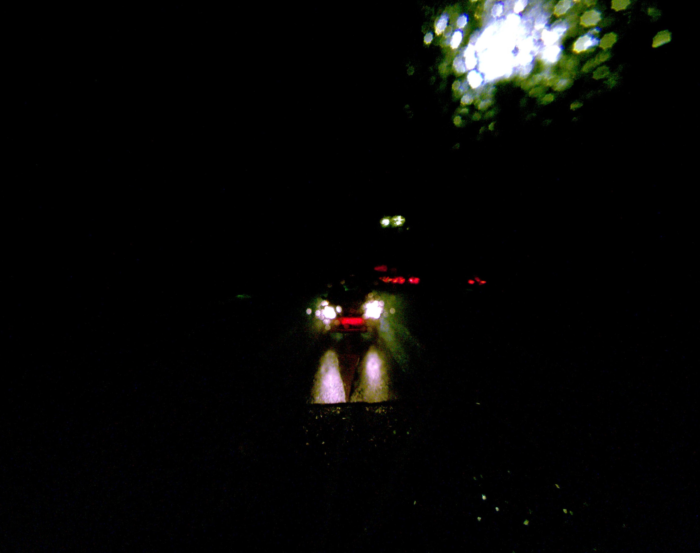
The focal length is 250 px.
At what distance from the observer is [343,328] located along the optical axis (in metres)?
6.24

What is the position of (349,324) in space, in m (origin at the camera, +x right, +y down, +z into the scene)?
(-0.05, 1.14, 6.18)

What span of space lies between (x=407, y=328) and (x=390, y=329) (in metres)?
0.54

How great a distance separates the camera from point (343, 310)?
6.34 m

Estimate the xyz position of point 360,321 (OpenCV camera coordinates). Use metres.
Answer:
(0.23, 1.10, 6.36)

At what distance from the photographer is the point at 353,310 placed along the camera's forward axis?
20.4ft

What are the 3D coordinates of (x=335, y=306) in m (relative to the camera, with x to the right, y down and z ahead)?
(-0.43, 0.73, 6.68)

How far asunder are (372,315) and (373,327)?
0.32m

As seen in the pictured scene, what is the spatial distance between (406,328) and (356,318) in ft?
7.82

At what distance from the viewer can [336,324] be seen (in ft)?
20.3

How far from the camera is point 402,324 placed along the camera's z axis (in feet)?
27.2

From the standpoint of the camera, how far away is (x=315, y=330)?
799 cm

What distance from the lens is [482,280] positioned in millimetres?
26581

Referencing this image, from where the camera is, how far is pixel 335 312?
6.44m

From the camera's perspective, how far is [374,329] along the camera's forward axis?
6565 millimetres

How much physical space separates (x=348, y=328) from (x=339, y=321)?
0.94 feet
